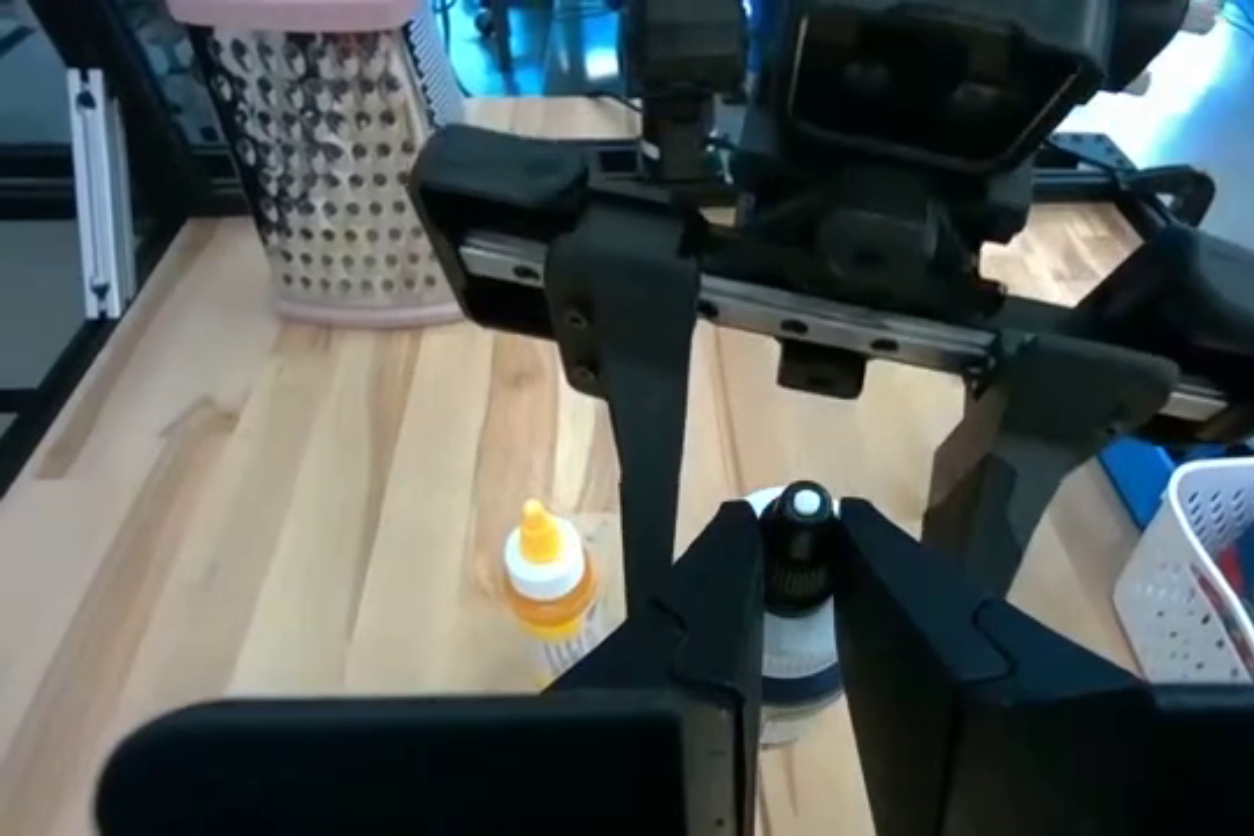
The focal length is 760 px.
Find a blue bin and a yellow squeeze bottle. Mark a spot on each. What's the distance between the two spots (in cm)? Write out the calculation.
Blue bin: at (1139, 463), depth ≈ 38.8 cm
Yellow squeeze bottle: at (549, 567), depth ≈ 26.5 cm
Difference in the image plane ≈ 27.4 cm
Depth difference = 38.8 - 26.5 = 12.3 cm
Distance = √(difference in the image plane² + depth difference²) = √(27.4² + 12.3²) = 30.0 cm
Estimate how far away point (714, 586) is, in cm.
7.8
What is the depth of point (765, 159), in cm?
14.9
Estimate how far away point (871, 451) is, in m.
0.433
